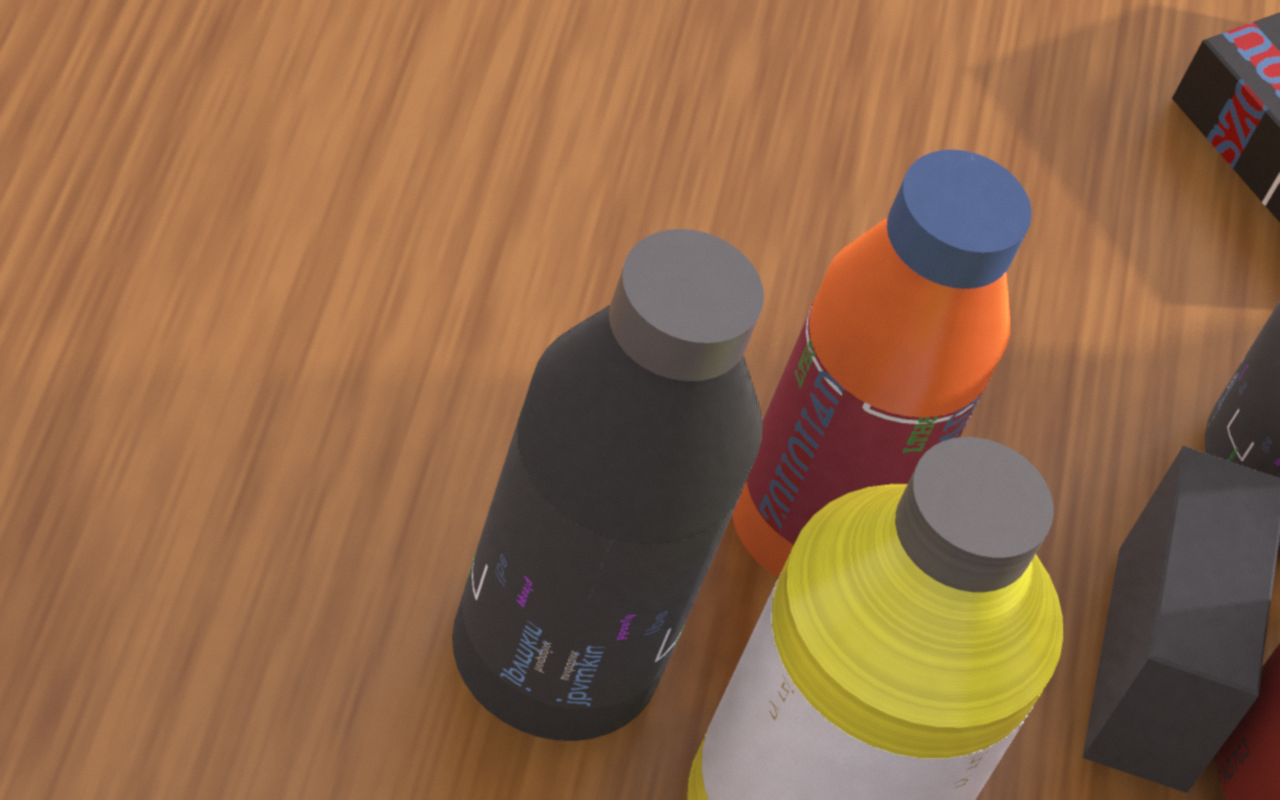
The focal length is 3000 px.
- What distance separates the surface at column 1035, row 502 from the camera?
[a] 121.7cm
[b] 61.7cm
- [b]
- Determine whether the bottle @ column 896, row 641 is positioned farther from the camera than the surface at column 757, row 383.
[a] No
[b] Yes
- [a]
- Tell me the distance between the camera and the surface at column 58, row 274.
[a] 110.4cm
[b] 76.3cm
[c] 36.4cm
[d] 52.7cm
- [b]
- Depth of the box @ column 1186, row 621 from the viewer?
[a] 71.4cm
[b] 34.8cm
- [a]
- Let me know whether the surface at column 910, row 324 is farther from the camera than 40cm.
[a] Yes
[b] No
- [a]
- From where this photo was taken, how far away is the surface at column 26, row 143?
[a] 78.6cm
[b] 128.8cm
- [a]
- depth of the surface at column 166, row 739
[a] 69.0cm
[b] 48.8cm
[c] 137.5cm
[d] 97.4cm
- [a]
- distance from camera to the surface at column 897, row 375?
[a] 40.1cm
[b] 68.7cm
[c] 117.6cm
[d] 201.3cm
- [b]
